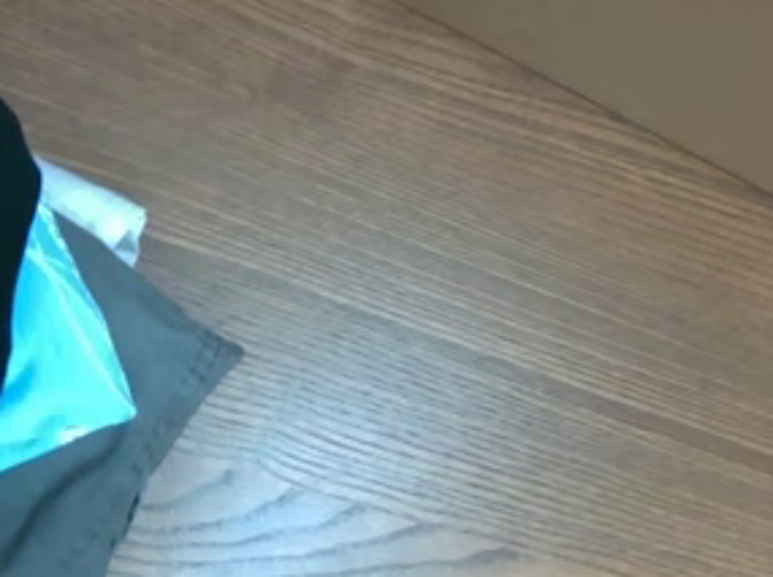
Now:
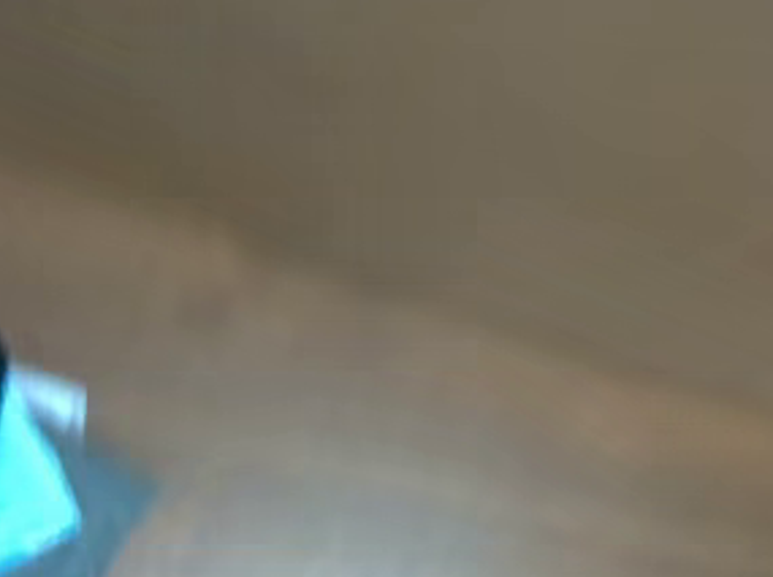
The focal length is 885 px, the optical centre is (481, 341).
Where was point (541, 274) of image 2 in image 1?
[770, 103]
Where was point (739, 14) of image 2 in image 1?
out of view
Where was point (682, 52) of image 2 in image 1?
out of view
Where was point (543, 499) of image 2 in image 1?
[702, 392]
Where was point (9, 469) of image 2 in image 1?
[41, 337]
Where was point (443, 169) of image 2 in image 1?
out of view
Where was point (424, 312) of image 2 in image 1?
[592, 122]
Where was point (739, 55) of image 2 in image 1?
out of view
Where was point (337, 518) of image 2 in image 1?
[456, 395]
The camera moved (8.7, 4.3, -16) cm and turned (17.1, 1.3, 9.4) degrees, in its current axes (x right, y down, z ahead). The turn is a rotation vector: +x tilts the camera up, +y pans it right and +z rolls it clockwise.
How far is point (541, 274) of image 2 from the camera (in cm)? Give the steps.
In image 1: (770, 103)
Lens distortion: small
Corrected for the turn = (770, 103) rotated by (-17.1, -1.3, -9.4) degrees = (717, 332)
Disparity in x = 717 - 541 = 176 px
Pixels from centre = 717 - 481 = 236 px
Depth = (focal length * move right - pixels from centre * move ahead) / disparity = (885 * 8.7 - 236 * (-16)) / 176 = (7699.5 - (-3776)) / 176 = 11475.5 / 176 = 65.2 cm
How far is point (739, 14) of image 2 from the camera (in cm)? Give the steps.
In image 1: out of view, so can't triangulate
Estimated depth: about 43.0 cm
